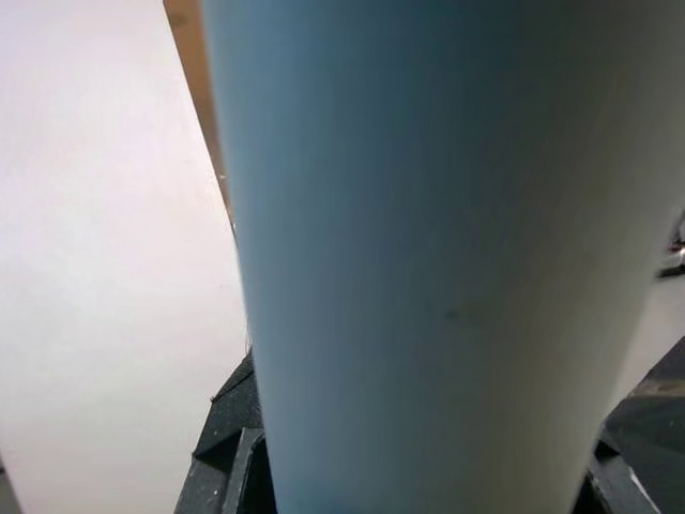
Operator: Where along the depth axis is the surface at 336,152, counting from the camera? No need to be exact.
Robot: 0.04m
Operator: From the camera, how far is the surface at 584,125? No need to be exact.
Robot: 0.04m
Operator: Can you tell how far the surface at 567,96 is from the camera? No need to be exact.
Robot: 0.04m
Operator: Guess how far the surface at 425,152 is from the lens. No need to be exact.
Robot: 0.04m
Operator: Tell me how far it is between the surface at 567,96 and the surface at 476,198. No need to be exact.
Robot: 0.01m
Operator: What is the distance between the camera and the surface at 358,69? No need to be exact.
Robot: 0.04m
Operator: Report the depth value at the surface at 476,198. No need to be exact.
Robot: 0.04m
